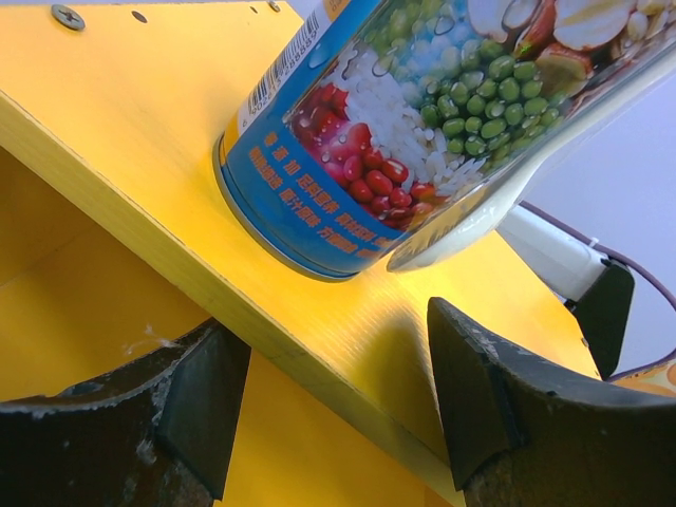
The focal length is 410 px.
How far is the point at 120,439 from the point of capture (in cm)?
6.0

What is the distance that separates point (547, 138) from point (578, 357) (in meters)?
0.228

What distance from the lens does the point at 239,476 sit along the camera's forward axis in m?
0.251

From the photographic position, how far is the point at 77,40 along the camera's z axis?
10.8 centimetres

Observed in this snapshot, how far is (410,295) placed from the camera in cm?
16.3

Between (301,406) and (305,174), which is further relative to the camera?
(301,406)

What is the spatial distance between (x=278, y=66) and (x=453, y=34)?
0.155 feet

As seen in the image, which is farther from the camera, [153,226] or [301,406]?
[301,406]

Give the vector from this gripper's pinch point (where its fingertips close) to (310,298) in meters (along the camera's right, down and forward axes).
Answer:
(-0.008, -0.006, -0.028)

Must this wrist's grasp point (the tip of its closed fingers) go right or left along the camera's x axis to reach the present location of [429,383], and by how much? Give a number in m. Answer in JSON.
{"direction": "right", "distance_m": 0.031}

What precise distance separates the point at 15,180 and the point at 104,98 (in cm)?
12.5

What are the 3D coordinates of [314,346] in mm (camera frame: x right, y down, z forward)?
(-8, 25, 111)

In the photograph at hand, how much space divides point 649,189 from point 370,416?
69.6cm

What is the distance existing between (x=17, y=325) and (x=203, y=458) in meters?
0.178

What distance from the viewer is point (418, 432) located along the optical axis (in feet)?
0.396

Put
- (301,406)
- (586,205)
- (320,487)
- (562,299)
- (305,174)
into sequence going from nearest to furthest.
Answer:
(305,174)
(320,487)
(301,406)
(562,299)
(586,205)

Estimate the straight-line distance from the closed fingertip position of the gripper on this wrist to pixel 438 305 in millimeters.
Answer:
37

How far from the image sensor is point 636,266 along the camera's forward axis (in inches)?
15.70

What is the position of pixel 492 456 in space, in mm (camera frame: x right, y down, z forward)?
(30, 42, 84)

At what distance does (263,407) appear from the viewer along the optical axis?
290mm

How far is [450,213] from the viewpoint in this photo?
128mm

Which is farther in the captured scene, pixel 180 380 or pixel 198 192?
pixel 198 192

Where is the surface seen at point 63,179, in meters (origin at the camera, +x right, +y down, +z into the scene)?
(-0.064, -0.017, 0.093)

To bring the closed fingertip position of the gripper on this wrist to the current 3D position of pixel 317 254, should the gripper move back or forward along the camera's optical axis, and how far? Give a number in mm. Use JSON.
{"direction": "back", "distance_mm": 29}

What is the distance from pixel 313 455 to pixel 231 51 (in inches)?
10.37

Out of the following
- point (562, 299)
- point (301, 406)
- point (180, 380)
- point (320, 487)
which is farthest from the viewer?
point (562, 299)

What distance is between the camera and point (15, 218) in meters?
0.202
